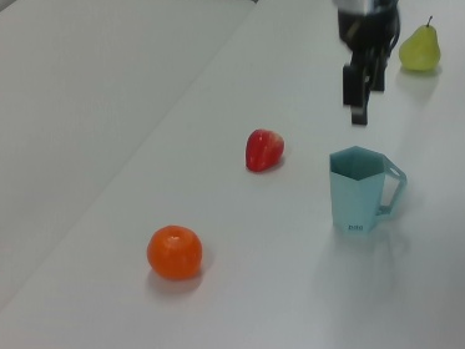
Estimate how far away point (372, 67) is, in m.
1.010
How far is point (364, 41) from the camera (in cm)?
97.8
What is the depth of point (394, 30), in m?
0.990
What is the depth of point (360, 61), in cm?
99.2
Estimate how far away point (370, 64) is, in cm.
100.7
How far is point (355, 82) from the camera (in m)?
0.990
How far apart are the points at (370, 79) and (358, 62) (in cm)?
3.4
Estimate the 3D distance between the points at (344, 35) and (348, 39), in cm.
0.7
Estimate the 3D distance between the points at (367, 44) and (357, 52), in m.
0.019
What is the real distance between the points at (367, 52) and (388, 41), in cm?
3.1
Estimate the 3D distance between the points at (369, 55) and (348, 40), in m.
0.035
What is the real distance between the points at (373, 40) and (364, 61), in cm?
3.1
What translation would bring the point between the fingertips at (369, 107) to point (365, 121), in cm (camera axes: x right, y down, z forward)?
-1.3, 2.2, -4.4
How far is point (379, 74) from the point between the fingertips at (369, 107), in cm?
5.3
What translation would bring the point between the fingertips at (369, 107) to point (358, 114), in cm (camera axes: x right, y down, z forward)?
-2.4, 1.3, -5.6
